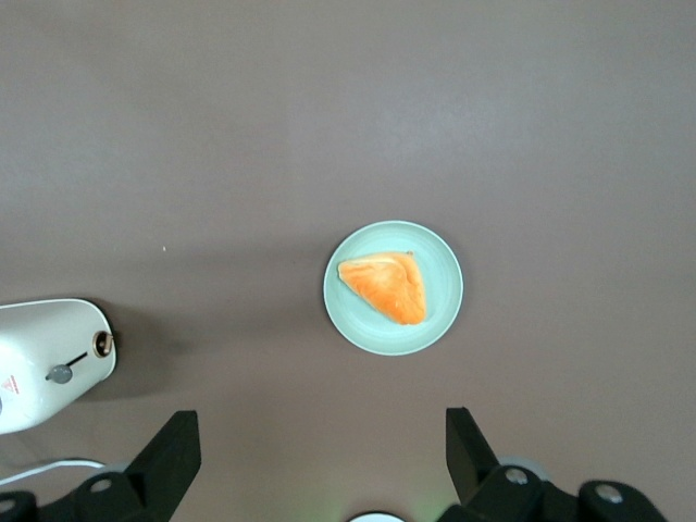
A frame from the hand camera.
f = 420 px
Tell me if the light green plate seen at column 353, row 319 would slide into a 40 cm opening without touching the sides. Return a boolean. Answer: true
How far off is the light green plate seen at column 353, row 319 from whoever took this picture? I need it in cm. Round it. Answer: around 63 cm
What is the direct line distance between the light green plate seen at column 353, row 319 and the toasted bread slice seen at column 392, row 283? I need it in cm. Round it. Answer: around 8 cm
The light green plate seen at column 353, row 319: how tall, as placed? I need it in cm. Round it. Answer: around 2 cm
